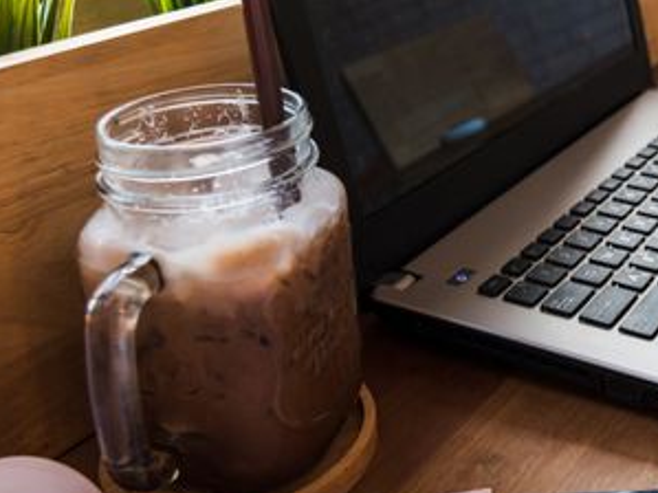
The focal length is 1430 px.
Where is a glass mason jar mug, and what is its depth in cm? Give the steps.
Position in the image: (216, 293)
Opposite edges: (207, 86), (225, 491)
Apparent size = sqrt((225 - 207)^2 + (491 - 86)^2) = 405 px
Real size ≈ 14.2 cm
Distance = focal length * real size / apparent size = 1430 * 14.2 / 405 = 50.1 cm
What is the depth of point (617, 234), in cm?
65.4
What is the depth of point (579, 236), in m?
0.655
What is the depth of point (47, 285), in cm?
56.0
